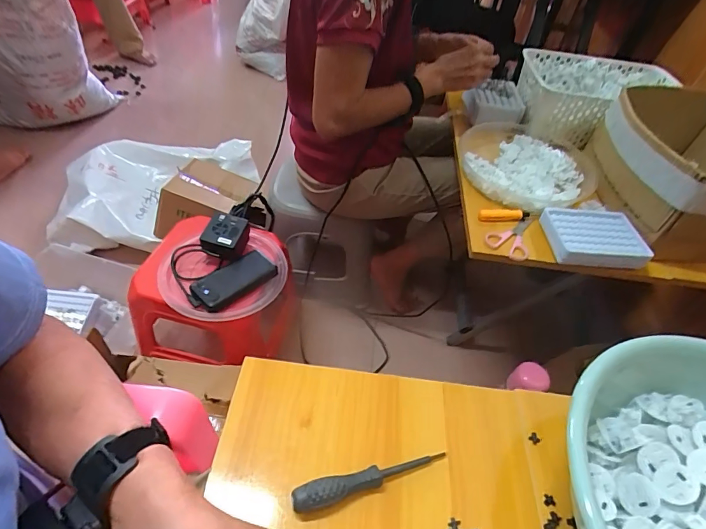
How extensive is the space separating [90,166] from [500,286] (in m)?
1.026

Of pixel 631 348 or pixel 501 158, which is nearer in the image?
pixel 631 348

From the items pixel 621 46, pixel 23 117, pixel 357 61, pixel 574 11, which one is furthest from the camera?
pixel 574 11

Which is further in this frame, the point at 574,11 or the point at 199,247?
the point at 574,11

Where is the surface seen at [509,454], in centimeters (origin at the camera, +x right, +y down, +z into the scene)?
(15.0, 18.1, 39.7)

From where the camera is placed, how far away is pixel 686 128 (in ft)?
2.125

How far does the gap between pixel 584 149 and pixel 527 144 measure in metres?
0.096

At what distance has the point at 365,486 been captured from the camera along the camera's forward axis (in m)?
0.363

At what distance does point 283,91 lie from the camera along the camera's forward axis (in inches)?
57.30

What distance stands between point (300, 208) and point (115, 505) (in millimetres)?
692

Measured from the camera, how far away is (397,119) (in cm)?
70.6

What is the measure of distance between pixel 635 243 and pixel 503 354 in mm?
524

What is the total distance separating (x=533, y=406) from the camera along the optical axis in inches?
16.92

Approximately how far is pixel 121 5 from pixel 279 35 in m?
0.450

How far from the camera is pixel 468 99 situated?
79.7 centimetres

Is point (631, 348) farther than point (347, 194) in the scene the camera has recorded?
No

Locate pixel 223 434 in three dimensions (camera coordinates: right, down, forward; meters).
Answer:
(-0.122, 0.161, 0.393)

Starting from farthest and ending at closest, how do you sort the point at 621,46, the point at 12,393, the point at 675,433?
the point at 621,46, the point at 675,433, the point at 12,393

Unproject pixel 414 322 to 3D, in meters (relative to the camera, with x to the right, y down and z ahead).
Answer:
(0.154, 0.145, 1.038)

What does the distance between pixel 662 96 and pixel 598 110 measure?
97 mm

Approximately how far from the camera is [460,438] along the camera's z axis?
401 mm

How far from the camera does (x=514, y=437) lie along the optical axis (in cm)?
40.8

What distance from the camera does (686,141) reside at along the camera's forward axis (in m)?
0.675
